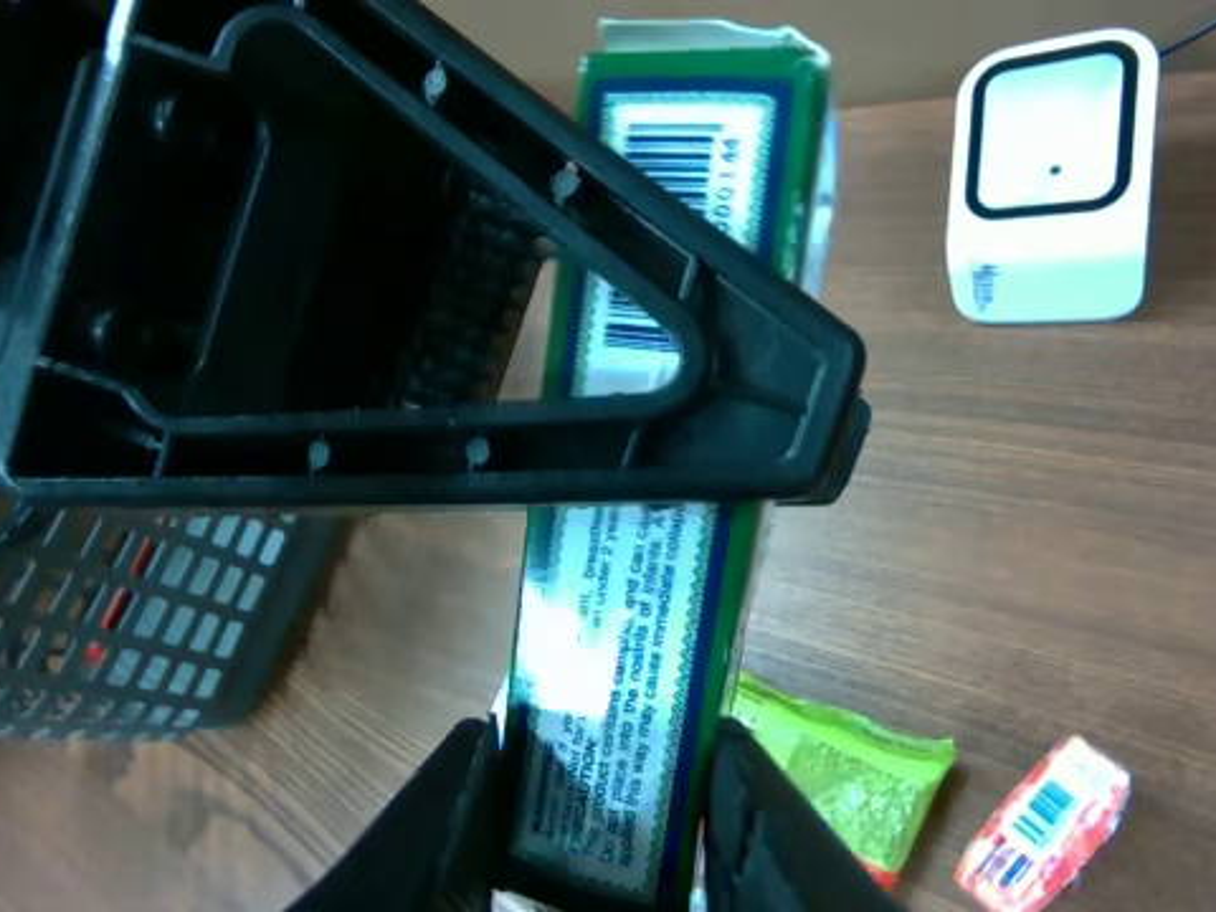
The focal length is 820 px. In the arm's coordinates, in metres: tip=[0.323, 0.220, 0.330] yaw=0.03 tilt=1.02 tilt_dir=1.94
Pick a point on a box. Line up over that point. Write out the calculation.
Box: pixel (634, 583)
Going straight down, the gripper lands at: (597, 755)
Offset right in the picture: about 0.011 m
Offset up in the picture: about 0.014 m
Picture right, in the arm's axes = (cos(yaw), sin(yaw)) = (cos(0.03), sin(0.03)) = (1.000, 0.030)
Picture up, in the arm's axes = (-sin(yaw), cos(yaw)) = (-0.030, 1.000)
Move = offset right * picture right + offset up * picture up = 0.011 * (1.000, 0.030) + 0.014 * (-0.030, 1.000) = (0.011, 0.014) m
New position = tip + move = (0.323, 0.220) + (0.011, 0.014) = (0.334, 0.234) m
Distance to move = sqrt(0.011^2 + 0.014^2) = 0.018 m
Lined up already (within 0.02 m)? 0.018 < 0.02, so yes
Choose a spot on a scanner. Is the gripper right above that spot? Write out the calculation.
Scanner: pixel (1045, 176)
Going straight down, the gripper lands at: (597, 755)
Offset right in the picture: about 0.103 m
Offset up in the picture: about 0.301 m
Picture right, in the arm's axes = (cos(yaw), sin(yaw)) = (cos(0.03), sin(0.03)) = (1.000, 0.030)
Picture up, in the arm's axes = (-sin(yaw), cos(yaw)) = (-0.030, 1.000)
Move = offset right * picture right + offset up * picture up = 0.103 * (1.000, 0.030) + 0.301 * (-0.030, 1.000) = (0.094, 0.304) m
New position = tip + move = (0.323, 0.220) + (0.094, 0.304) = (0.417, 0.524) m
Distance to move = sqrt(0.094^2 + 0.304^2) = 0.318 m
Lined up (within 0.02 m)? 0.318 >= 0.02, so no
